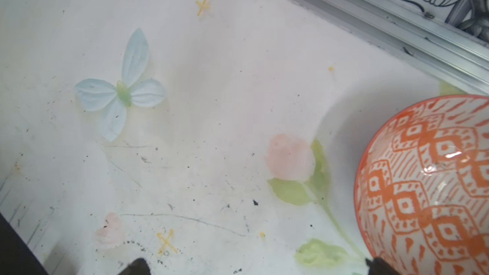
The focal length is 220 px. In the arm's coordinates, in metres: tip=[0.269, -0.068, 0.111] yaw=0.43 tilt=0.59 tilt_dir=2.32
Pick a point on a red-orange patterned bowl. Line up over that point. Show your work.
Red-orange patterned bowl: at (476, 208)
Spot straight below the gripper: (279, 214)
Offset right in the picture ≈ 0.144 m
Offset up in the picture ≈ 0.011 m
Picture right, in the arm's axes = (cos(yaw), sin(yaw)) = (cos(0.43), sin(0.43)) = (0.909, 0.417)
Picture up, in the arm's axes = (-sin(yaw), cos(yaw)) = (-0.417, 0.909)
Move = offset right × picture right + offset up × picture up = 0.144 × (0.909, 0.417) + 0.011 × (-0.417, 0.909) = (0.126, 0.070) m
Goal = tip + move = (0.269, -0.068) + (0.126, 0.070) = (0.395, 0.002) m
Distance to move = √(0.126² + 0.070²) = 0.144 m
Already lined up (within 0.02 m)? 0.144 ≥ 0.02, so no
